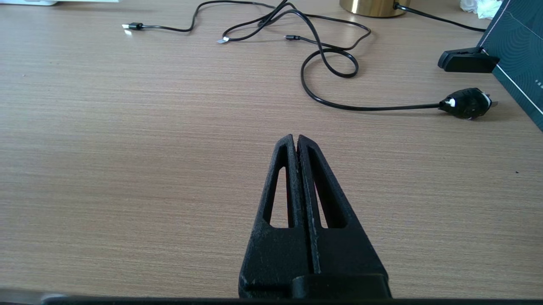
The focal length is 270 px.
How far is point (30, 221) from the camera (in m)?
0.216
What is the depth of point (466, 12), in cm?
47.7
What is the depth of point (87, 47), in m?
0.398
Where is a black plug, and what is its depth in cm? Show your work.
Pixel: (466, 103)
Edges: (461, 89), (469, 119)
Size in the image = sqrt((469 - 461)**2 + (119 - 89)**2) = 31 px
Physical size ~ 3.2 cm
Distance from the camera = focal length * physical size / size in the image = 270 * 3.2 / 31 = 27.9 cm
